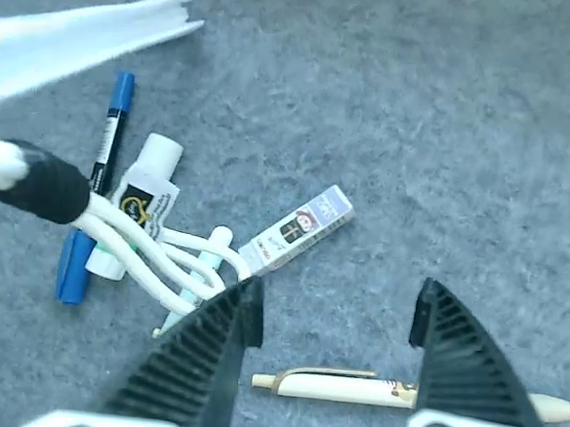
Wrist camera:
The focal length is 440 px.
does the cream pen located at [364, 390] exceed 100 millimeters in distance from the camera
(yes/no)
Yes
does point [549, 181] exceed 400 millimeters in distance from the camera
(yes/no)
No
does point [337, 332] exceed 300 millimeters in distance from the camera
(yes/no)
No
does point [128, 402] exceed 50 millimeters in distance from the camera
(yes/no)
Yes
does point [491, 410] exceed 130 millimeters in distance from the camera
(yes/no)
No
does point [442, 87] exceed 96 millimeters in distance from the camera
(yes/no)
Yes
